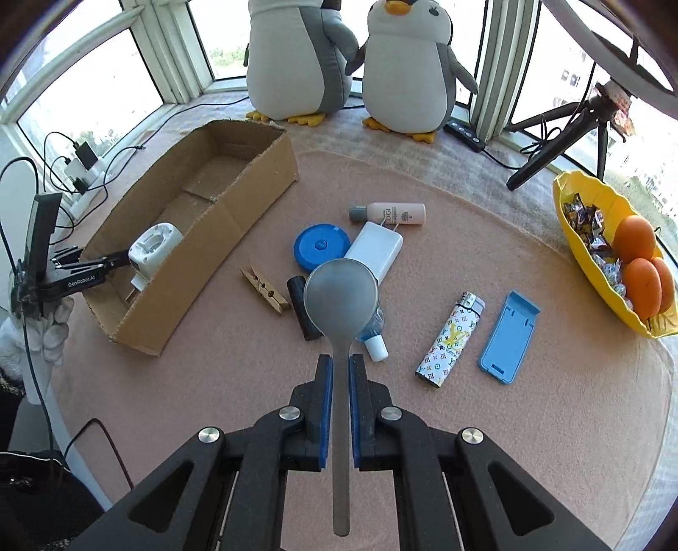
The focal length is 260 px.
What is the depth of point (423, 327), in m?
0.203
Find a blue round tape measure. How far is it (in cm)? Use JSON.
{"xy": [322, 250], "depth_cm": 22.3}
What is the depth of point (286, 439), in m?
0.067
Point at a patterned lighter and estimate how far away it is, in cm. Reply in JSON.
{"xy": [451, 339], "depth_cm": 18.6}
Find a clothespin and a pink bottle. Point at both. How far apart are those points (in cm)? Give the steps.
Clothespin: pixel (265, 290), depth ≈ 21.5 cm
Pink bottle: pixel (394, 213), depth ≈ 22.9 cm
Gap across the image ≈ 13.3 cm
Depth gap = 22.9 − 21.5 = 1.4 cm
Total distance = √(gap across the image² + depth gap²) = √(13.3² + 1.4²) = 13.4 cm
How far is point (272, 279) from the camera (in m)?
0.231
